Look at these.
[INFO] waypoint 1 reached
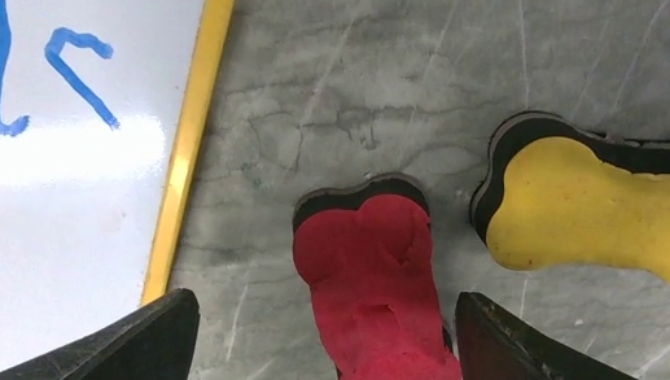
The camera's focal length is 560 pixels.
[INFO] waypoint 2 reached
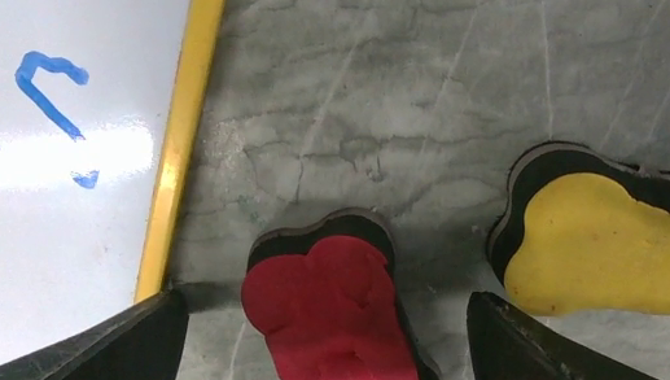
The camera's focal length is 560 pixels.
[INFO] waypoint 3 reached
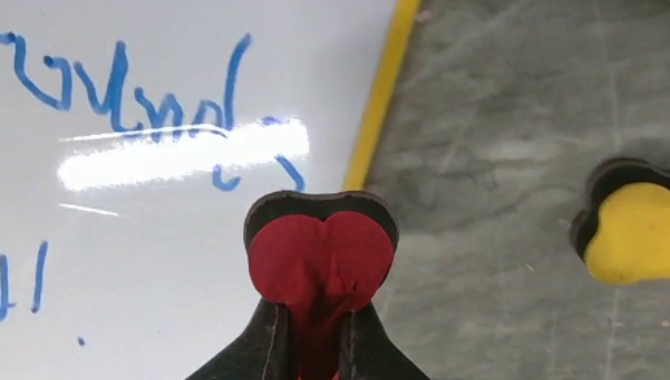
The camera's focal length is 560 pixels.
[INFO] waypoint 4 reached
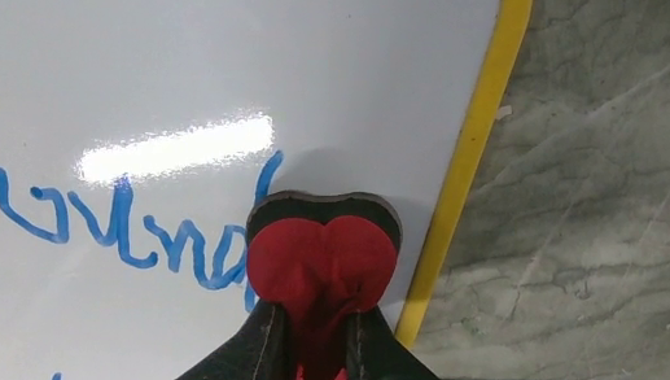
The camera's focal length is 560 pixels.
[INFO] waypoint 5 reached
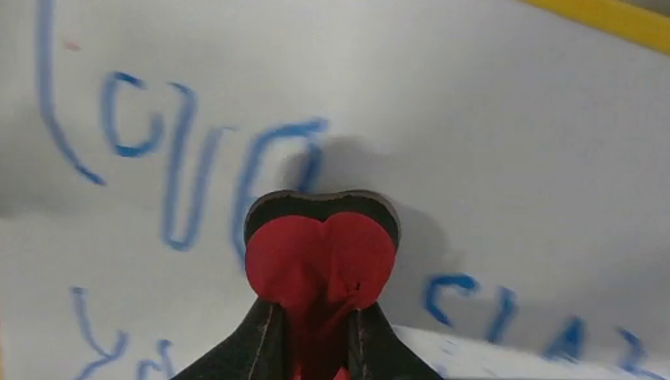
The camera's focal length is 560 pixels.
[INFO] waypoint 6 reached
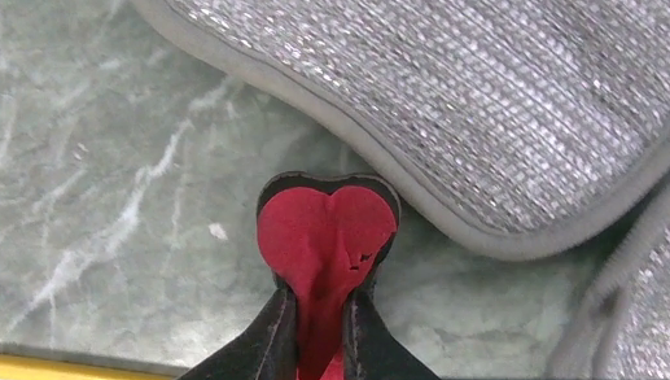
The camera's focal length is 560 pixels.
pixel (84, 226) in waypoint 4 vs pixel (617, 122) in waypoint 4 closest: pixel (617, 122) in waypoint 4
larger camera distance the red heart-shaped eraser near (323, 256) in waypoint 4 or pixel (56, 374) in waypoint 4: pixel (56, 374) in waypoint 4
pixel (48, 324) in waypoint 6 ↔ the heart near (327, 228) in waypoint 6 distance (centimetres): 9.4
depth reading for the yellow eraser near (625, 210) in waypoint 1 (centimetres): 14.1
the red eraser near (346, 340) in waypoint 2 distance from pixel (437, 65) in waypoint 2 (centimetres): 6.5
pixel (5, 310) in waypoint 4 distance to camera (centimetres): 16.4
